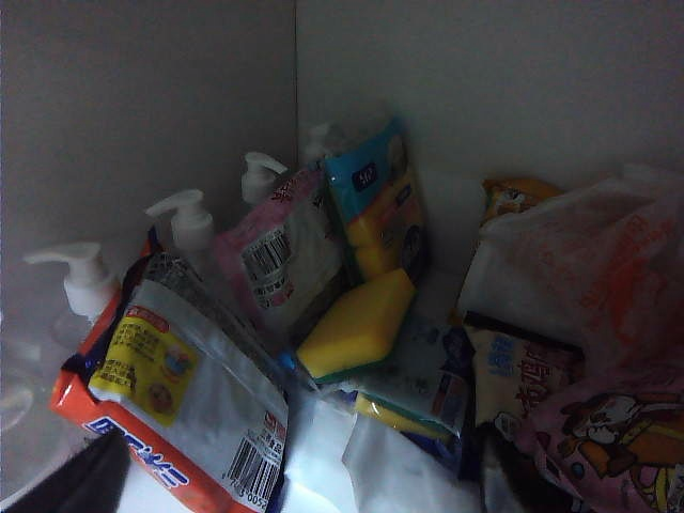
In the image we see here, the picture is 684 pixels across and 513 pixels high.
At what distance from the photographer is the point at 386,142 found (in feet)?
1.437

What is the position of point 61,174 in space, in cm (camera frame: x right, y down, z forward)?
(-17.6, -4.9, 30.0)

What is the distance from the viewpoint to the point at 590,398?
0.296m

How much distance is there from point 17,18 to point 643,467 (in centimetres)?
38.3

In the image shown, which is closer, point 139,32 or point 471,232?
point 139,32

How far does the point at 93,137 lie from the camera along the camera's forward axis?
1.031 ft

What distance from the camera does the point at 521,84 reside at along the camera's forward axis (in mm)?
402

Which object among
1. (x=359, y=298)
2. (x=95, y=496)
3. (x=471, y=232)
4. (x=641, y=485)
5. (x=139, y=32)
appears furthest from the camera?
(x=471, y=232)

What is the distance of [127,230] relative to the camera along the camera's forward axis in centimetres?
34.9

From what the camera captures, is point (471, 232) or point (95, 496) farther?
point (471, 232)

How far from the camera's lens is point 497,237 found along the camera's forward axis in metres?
0.401

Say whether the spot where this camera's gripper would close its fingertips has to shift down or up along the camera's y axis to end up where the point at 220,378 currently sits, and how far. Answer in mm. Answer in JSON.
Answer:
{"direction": "down", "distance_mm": 37}

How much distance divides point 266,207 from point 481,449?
0.227m

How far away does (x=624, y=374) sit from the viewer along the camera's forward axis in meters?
0.311

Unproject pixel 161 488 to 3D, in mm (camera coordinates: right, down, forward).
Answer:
(-119, 149, 312)

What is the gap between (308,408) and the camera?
352mm

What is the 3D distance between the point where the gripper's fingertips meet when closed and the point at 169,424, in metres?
0.183

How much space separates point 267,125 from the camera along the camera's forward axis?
0.487m

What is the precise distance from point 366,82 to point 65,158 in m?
0.284

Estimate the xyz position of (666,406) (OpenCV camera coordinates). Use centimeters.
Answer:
(16.1, 7.7, 24.7)

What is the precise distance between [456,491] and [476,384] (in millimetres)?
75

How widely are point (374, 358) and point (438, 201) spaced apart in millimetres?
216

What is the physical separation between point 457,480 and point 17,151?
1.058ft

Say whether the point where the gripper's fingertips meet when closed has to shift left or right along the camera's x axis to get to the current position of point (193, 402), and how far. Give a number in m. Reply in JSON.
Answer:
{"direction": "left", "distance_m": 0.076}

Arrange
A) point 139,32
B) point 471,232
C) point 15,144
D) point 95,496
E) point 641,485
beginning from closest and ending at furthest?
point 95,496 → point 641,485 → point 15,144 → point 139,32 → point 471,232

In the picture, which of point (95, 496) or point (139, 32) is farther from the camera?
point (139, 32)

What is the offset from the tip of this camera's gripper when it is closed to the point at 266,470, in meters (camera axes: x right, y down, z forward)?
(-0.042, 0.099, 0.211)
